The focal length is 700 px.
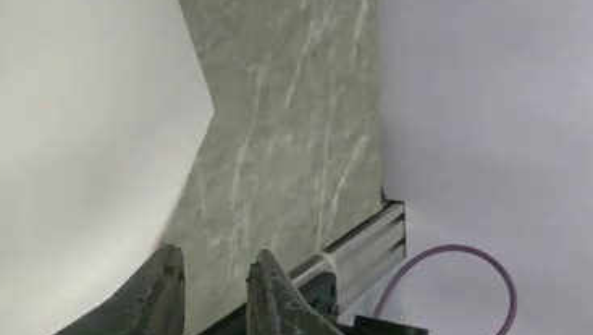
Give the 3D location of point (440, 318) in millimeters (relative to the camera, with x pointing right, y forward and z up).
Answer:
(163, 813, -173)

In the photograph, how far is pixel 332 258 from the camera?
0.654 metres

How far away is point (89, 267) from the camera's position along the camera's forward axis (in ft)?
1.245

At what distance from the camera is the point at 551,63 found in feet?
2.268

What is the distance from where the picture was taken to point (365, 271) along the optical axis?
28.67 inches

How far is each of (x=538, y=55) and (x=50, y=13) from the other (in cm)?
50.1

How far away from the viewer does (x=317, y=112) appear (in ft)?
2.008

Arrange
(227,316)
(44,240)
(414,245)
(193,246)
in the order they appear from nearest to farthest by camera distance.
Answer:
(44,240), (193,246), (227,316), (414,245)

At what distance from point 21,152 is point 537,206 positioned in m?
0.550

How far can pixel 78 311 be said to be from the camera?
37.5cm

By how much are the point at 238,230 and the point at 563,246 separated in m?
0.377

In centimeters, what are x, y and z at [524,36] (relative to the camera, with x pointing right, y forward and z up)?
(22.0, 69.8, 12.7)

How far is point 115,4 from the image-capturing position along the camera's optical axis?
0.385m

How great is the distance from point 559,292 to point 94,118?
547mm

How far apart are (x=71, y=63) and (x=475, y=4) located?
1.562ft

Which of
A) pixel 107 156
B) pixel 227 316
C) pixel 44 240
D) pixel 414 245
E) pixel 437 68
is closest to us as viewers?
pixel 44 240

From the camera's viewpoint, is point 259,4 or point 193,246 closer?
point 193,246

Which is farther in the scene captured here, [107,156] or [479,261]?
[479,261]

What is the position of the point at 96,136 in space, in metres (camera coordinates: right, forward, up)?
(-0.111, 0.378, 0.017)

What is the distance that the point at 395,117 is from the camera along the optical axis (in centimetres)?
78.8

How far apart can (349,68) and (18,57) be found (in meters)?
0.382

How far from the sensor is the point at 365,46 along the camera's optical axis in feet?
2.269

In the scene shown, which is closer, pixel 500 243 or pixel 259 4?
pixel 259 4
